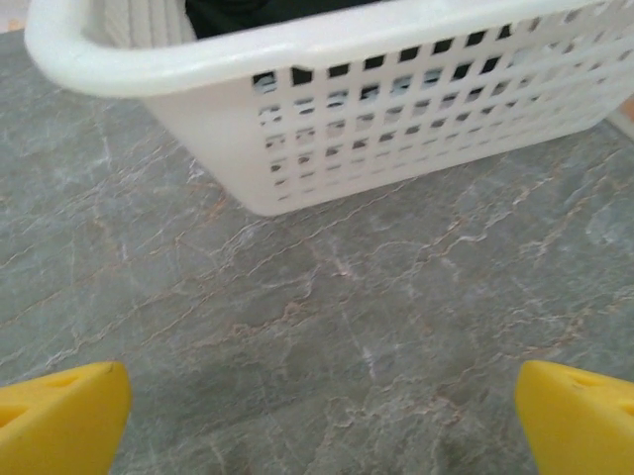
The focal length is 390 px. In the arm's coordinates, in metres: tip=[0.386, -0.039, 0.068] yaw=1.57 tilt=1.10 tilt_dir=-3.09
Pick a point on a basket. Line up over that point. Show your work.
Basket: pixel (396, 129)
Spot straight below the gripper: (337, 424)
Gap right in the image ≈ 0.028 m
Gap up in the image ≈ 0.088 m
Image right, in the arm's axes = (cos(yaw), sin(yaw)) = (cos(1.57), sin(1.57)) = (0.001, 1.000)
Image up, in the arm's axes = (-sin(yaw), cos(yaw)) = (-1.000, 0.001)
Move = gap right × image right + gap up × image up = 0.028 × (0.001, 1.000) + 0.088 × (-1.000, 0.001) = (-0.088, 0.028) m
Goal = tip + move = (0.386, -0.039) + (-0.088, 0.028) = (0.298, -0.011) m
Distance to move = √((-0.088)² + 0.028²) = 0.092 m
Lined up already (within 0.02 m)? 0.092 ≥ 0.02, so no
